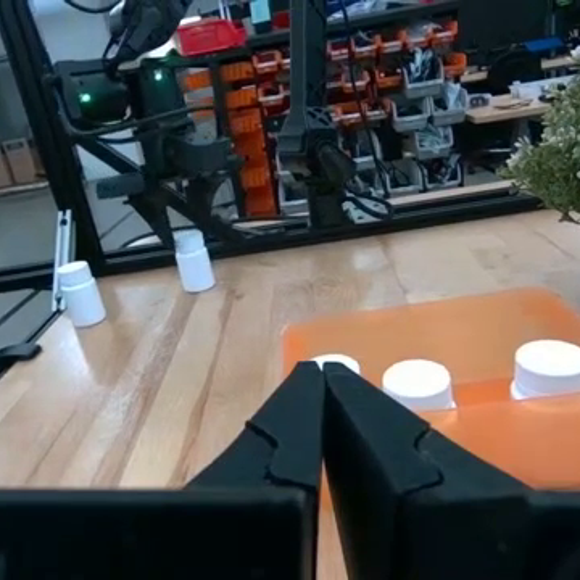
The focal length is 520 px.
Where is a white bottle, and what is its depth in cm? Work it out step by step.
Position in the image: (82, 300)
Edges: (70, 262), (90, 323)
Apparent size = √((90 − 70)² + (323 − 262)²) = 64 px
Real size ≈ 7.5 cm
Depth = focal length × real size ÷ apparent size = 520 × 7.5 ÷ 64 = 60.9 cm
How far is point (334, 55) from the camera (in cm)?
226.7
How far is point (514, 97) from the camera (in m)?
2.510
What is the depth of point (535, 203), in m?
0.721
